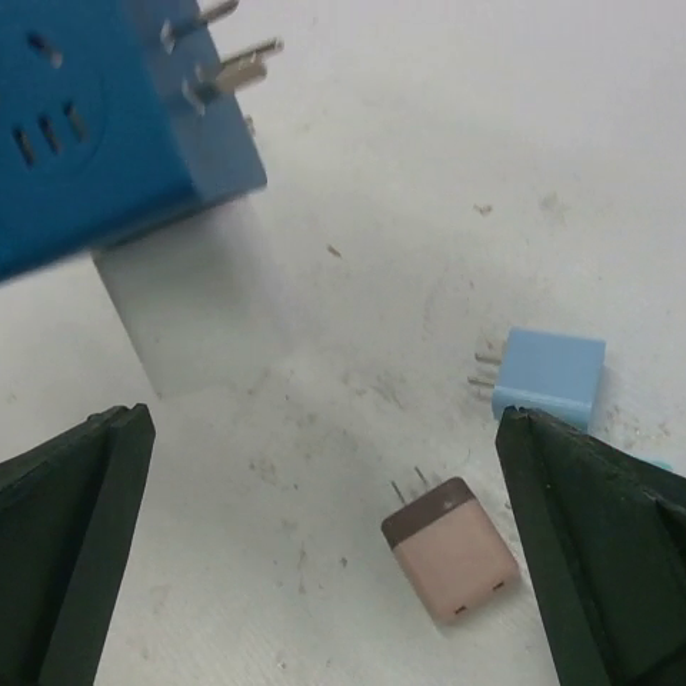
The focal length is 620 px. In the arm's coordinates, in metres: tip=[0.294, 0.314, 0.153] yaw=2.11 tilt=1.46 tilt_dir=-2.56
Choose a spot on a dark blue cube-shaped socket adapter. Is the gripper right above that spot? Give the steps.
Dark blue cube-shaped socket adapter: pixel (82, 143)
Spot straight below the gripper: (425, 548)
Gap right in the picture ~ -0.028 m
Gap up in the picture ~ 0.033 m
Picture right, in the arm's axes = (cos(yaw), sin(yaw)) = (cos(2.11), sin(2.11)) = (-0.513, 0.858)
Picture up, in the arm's axes = (-sin(yaw), cos(yaw)) = (-0.858, -0.513)
Move = gap right * picture right + gap up * picture up = -0.028 * (-0.513, 0.858) + 0.033 * (-0.858, -0.513) = (-0.014, -0.041) m
Goal = tip + move = (0.294, 0.314) + (-0.014, -0.041) = (0.280, 0.273) m
Length of the move = sqrt((-0.014)**2 + (-0.041)**2) = 0.043 m
Lined up (within 0.02 m)? 0.043 >= 0.02, so no
